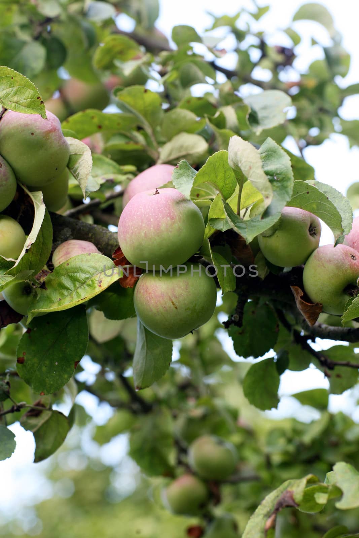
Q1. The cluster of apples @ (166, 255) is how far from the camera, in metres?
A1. 0.542m

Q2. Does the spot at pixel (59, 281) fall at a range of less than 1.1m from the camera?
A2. yep

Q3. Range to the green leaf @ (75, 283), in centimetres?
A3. 55.4cm

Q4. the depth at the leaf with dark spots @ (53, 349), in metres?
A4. 0.595m

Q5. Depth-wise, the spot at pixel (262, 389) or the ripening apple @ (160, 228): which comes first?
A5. the ripening apple @ (160, 228)

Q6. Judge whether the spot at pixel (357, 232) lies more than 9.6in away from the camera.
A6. yep

